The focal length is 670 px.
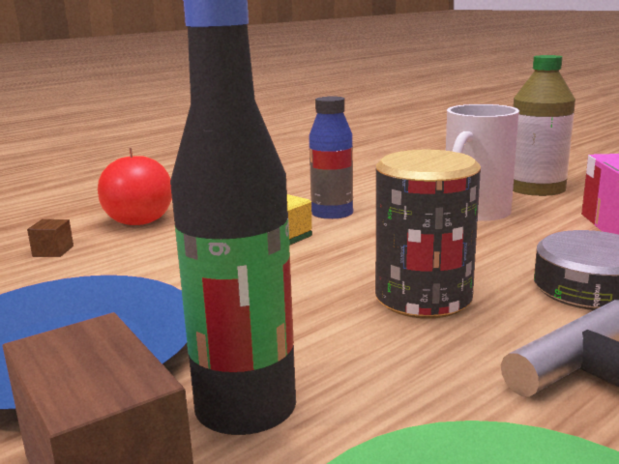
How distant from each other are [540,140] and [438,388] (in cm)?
42.0

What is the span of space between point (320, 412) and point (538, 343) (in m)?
0.135

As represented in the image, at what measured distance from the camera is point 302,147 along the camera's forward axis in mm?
1017

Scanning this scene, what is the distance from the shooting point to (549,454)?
1.067 ft

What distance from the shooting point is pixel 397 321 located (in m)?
0.486

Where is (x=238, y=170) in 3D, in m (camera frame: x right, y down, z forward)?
(-0.034, -0.029, 0.321)

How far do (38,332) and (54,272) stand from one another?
0.400 ft

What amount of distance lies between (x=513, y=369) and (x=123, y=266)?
0.355m

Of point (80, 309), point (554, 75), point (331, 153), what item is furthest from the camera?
point (554, 75)

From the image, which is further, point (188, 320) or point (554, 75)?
point (554, 75)

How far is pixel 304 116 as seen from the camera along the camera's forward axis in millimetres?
1257

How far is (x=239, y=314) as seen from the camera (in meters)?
0.342

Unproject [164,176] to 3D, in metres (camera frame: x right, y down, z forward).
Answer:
(-0.148, -0.057, 0.687)

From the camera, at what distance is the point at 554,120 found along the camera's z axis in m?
0.724

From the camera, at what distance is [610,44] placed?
2373 mm

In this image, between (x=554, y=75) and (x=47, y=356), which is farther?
(x=554, y=75)

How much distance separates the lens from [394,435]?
33.8 centimetres

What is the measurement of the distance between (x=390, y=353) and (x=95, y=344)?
19.8 centimetres

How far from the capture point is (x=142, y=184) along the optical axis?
66.5cm

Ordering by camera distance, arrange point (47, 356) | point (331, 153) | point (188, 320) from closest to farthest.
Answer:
point (47, 356) → point (188, 320) → point (331, 153)

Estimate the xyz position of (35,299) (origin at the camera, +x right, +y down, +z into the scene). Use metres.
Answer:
(-0.208, 0.051, 0.509)

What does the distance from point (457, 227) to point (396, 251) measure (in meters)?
0.046
